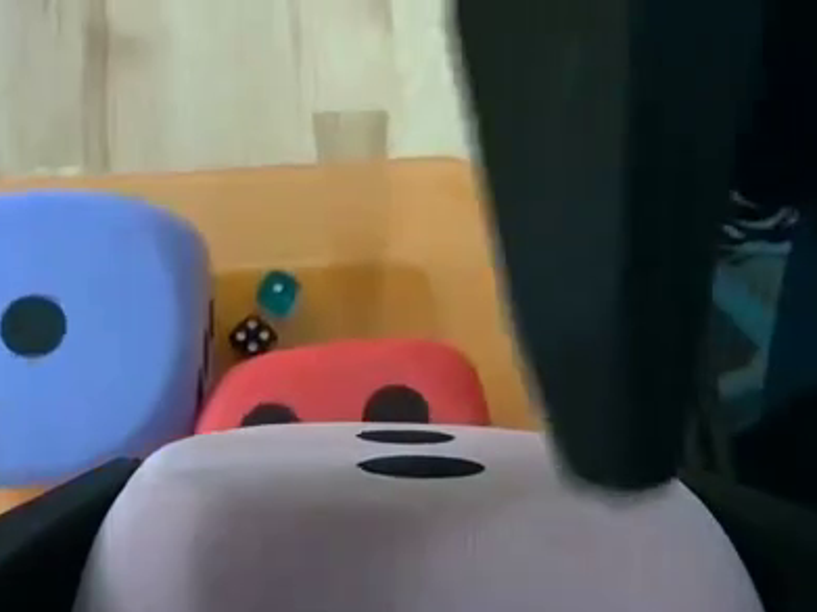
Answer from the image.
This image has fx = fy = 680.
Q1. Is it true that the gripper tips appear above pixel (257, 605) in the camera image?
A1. Yes.

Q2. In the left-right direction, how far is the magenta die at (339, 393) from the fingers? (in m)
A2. Maybe 0.009 m to the left.

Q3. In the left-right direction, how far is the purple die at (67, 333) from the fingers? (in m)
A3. Maybe 0.084 m to the left.

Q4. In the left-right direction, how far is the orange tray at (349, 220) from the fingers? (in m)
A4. Maybe 0.004 m to the left.

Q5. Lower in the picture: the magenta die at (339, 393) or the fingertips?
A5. In the picture, the fingertips appear lower than the magenta die at (339, 393).

